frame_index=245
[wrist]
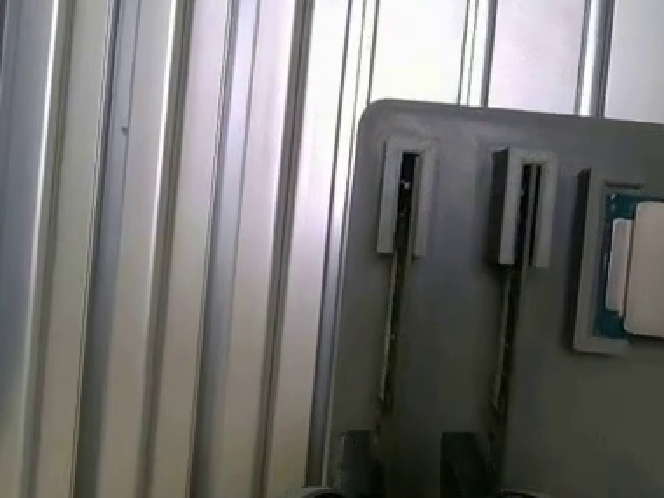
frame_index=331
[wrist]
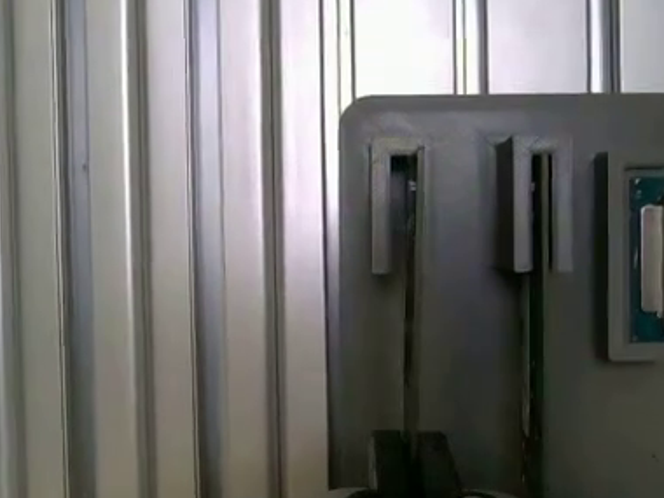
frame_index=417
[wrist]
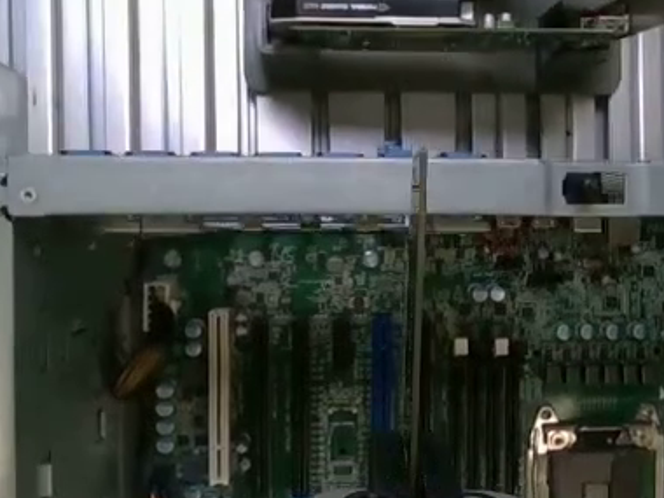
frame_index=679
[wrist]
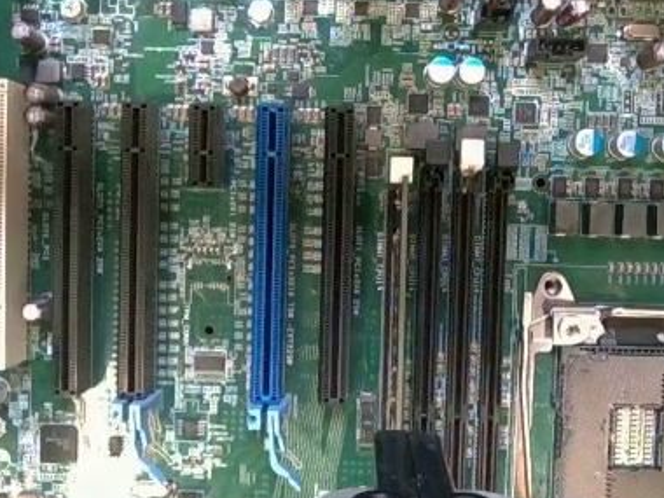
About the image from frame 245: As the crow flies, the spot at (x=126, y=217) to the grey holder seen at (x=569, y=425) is 6 inches.
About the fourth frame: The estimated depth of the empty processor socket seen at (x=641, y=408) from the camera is 8 inches.
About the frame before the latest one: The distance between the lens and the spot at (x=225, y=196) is 8 inches.
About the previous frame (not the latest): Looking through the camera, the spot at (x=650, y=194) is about 8 inches away.
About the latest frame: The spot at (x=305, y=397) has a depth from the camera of 9 inches.
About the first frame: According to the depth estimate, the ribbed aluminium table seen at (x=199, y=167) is 9 inches from the camera.
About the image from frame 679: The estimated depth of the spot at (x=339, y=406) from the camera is 9 inches.
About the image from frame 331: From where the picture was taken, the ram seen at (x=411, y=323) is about 8 inches away.
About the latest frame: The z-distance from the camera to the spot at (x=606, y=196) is 8 inches.
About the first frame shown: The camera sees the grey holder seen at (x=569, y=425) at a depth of 9 inches.
